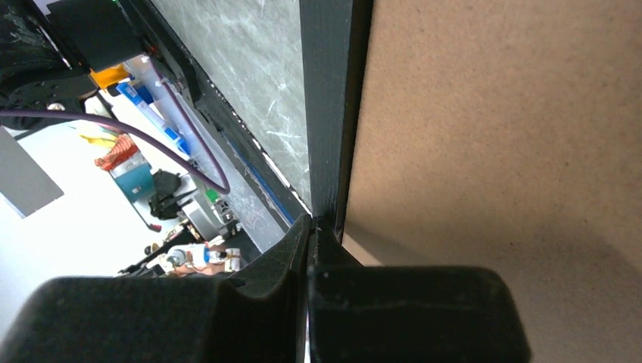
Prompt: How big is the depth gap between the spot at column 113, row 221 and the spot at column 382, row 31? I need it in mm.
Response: 2419

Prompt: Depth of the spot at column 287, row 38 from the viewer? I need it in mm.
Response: 136

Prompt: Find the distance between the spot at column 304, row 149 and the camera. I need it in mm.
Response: 190

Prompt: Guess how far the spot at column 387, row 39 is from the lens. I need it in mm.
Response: 67

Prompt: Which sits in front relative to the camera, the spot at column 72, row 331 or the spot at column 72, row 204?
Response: spot at column 72, row 331

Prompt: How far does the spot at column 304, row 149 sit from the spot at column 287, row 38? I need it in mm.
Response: 68

